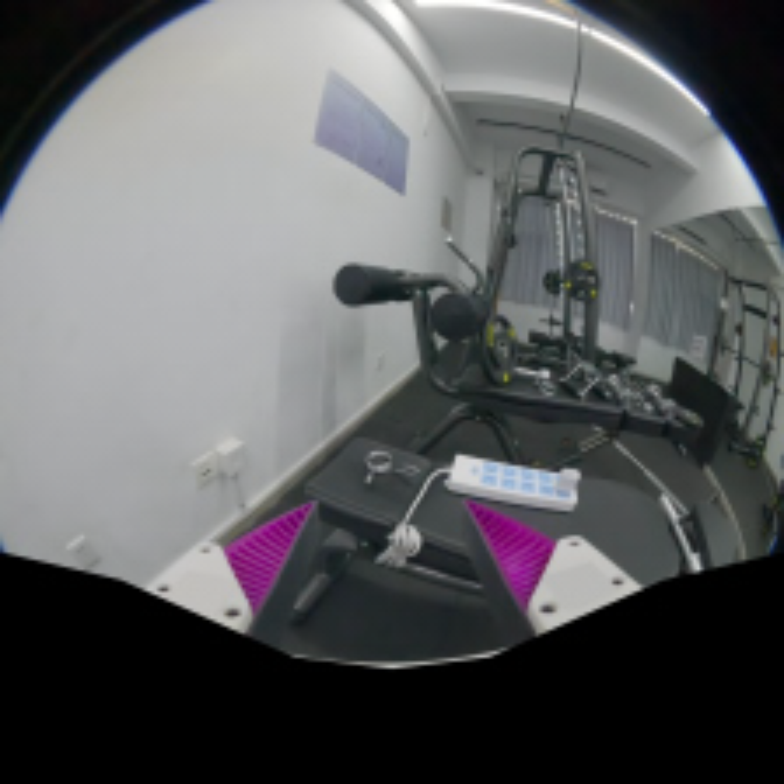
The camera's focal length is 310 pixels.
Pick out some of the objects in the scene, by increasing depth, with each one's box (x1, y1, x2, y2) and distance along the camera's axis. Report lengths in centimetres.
white power strip: [444, 455, 581, 511], 62.7 cm
white wall socket: [192, 452, 217, 486], 79.9 cm
white plug adapter: [214, 438, 245, 476], 85.8 cm
black weight machine: [332, 147, 700, 466], 91.0 cm
dumbbell: [598, 374, 630, 406], 104.5 cm
gray curtain: [500, 200, 634, 329], 383.2 cm

